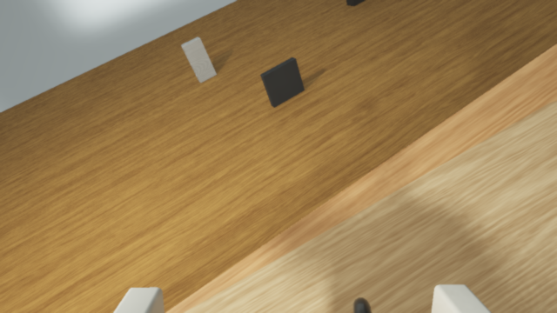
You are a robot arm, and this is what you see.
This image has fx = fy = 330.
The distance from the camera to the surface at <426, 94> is 5.5 feet.
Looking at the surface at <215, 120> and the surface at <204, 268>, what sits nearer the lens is the surface at <204, 268>.
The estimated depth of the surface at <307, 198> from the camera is 4.5 feet.
